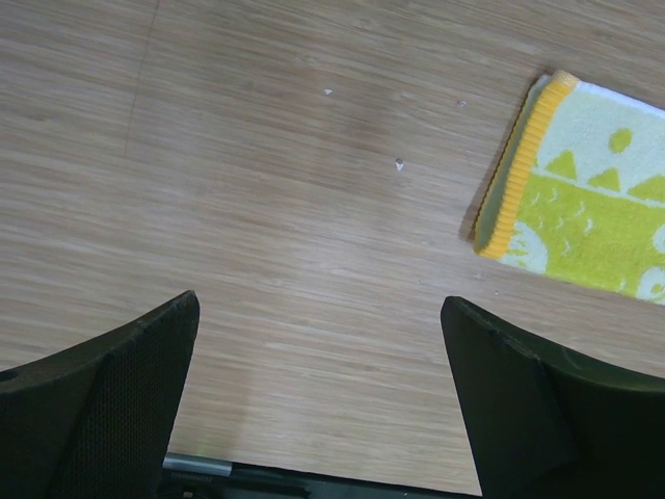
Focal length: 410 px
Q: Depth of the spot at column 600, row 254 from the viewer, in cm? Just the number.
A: 28.3
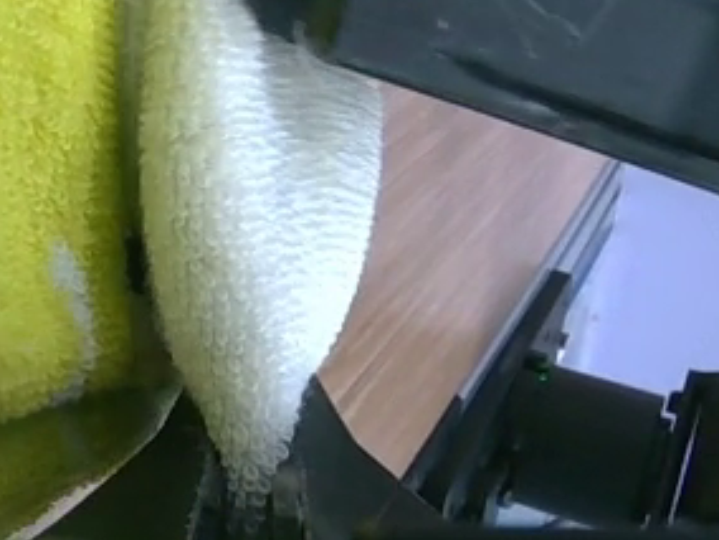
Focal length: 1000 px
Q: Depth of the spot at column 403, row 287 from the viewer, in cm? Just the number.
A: 27.8
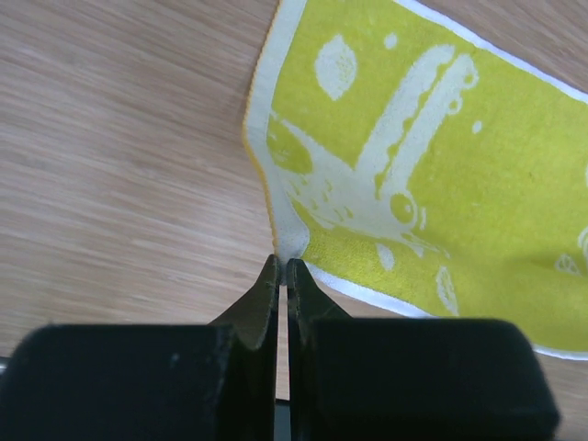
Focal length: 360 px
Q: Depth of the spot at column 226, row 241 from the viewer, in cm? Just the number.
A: 27.0
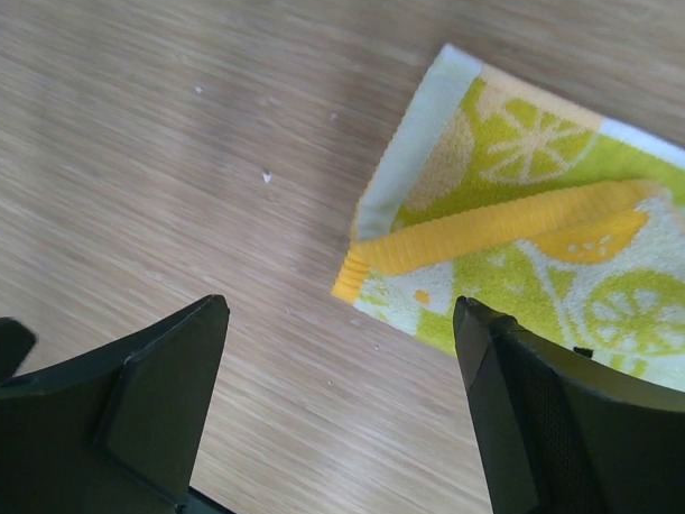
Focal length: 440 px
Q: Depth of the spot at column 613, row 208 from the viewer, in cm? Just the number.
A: 17.8
